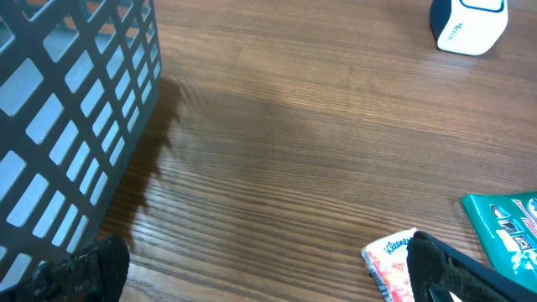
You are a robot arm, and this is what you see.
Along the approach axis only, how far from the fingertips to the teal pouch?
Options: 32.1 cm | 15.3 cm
15.3 cm

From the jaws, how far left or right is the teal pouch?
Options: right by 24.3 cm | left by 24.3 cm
right by 24.3 cm

